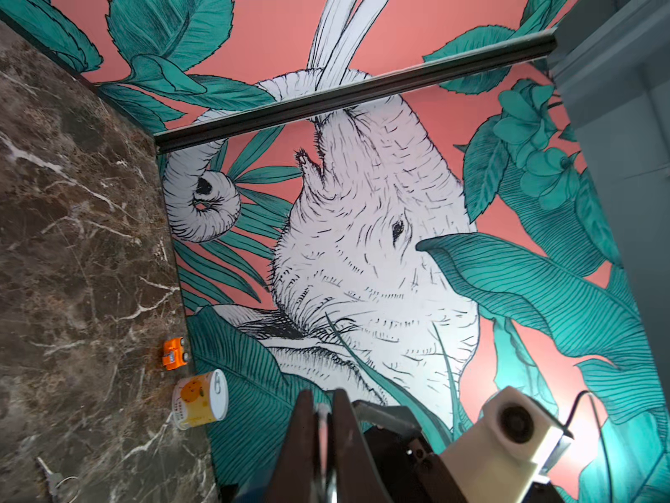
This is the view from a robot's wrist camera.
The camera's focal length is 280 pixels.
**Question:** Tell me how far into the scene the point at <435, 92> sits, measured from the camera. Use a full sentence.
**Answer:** Judging by eye, the point at <435, 92> is 68.7 cm from the camera.

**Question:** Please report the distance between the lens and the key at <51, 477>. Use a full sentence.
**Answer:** The distance between the lens and the key at <51, 477> is 24.8 cm.

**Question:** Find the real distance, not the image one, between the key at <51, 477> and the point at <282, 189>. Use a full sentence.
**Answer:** Between the key at <51, 477> and the point at <282, 189>, the distance is 53.8 cm.

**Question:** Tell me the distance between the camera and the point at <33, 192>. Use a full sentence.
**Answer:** The point at <33, 192> appears at a camera distance of 28.5 cm.

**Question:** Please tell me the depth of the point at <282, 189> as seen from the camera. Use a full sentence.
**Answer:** Measured from the camera, the point at <282, 189> is 65.4 cm away.

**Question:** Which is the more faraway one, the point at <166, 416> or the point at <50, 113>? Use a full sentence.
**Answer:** Comparing the point at <50, 113> and the point at <166, 416>, the more distant object is the point at <166, 416>.

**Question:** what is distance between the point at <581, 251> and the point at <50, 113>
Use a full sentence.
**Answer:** A straight line from the point at <581, 251> to the point at <50, 113> would be 97.8 cm long.

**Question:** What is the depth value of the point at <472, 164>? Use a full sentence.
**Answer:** Relative to the camera, the point at <472, 164> sits at a depth of 67.4 cm.

